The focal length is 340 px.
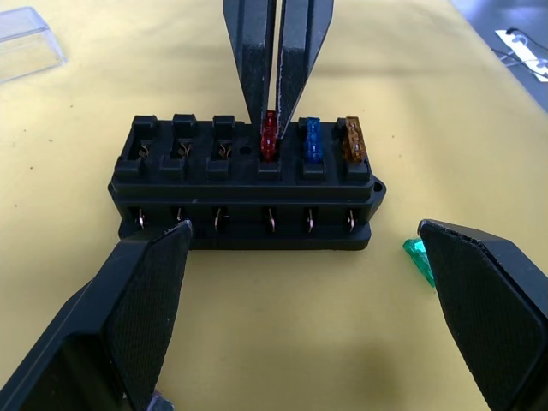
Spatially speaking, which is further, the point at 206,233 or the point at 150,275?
the point at 206,233

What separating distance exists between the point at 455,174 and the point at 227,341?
0.119 metres

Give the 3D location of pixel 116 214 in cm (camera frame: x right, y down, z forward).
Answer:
(-6.5, 0.5, 13.6)

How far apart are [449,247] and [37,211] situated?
0.151 m

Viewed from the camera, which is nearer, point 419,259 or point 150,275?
point 150,275

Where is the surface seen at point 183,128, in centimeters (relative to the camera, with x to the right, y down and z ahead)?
(-3.4, -2.8, 12.6)

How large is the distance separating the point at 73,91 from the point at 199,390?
0.578 ft

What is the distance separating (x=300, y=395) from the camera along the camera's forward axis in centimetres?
9.5

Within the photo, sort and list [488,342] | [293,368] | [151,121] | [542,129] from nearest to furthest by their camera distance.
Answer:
[488,342] → [293,368] → [151,121] → [542,129]

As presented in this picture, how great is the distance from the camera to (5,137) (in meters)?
0.165

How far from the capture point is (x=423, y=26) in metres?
0.236

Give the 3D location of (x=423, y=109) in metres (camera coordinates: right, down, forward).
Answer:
(0.079, -0.049, 0.178)

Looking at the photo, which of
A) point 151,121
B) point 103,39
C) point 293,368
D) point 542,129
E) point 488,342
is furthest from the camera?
point 103,39

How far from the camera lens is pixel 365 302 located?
0.113 metres

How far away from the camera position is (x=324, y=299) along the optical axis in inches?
4.48

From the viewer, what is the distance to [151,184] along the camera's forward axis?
0.366 feet

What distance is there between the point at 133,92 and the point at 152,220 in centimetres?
9.9

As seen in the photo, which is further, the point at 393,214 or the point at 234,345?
the point at 393,214

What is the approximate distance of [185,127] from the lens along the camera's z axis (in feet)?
0.411

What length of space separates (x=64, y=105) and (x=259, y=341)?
16.4cm

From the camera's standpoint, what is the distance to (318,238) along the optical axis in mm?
121

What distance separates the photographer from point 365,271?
0.395 feet

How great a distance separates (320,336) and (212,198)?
58mm
